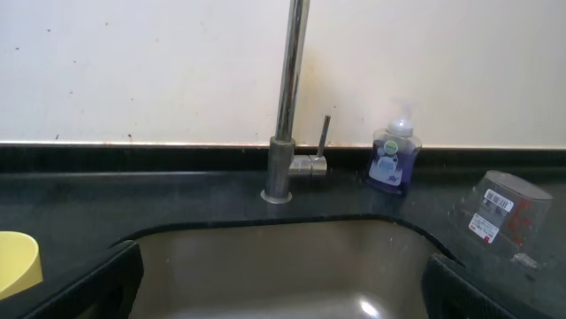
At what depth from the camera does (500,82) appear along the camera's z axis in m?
0.598

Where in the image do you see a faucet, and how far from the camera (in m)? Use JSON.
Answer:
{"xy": [287, 107], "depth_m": 0.388}

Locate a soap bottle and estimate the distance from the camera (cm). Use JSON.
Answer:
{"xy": [392, 161], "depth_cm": 49.5}

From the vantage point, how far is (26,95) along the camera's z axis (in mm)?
400

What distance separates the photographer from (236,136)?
1.629 ft

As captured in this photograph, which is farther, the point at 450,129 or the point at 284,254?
the point at 450,129

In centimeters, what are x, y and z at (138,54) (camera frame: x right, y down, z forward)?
(-20.4, -15.3, 41.0)

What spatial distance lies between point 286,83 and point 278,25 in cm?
12.2

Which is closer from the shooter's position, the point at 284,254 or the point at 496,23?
the point at 284,254

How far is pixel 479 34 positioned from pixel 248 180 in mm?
510

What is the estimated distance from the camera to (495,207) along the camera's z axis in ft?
1.305

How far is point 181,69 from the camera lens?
0.432 m

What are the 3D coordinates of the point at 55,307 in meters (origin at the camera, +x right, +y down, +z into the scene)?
(-0.050, 0.032, 0.063)

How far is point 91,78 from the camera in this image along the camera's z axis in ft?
1.343

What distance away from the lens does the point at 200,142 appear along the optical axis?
485 millimetres

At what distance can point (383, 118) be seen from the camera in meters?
0.564

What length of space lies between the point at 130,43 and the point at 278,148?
9.96 inches

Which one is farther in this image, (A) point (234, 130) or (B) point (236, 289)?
(A) point (234, 130)

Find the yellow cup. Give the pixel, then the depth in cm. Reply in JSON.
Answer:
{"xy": [17, 260], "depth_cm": 22.2}

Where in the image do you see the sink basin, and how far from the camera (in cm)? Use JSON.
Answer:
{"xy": [284, 257], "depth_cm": 41.9}

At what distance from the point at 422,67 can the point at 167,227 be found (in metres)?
0.513
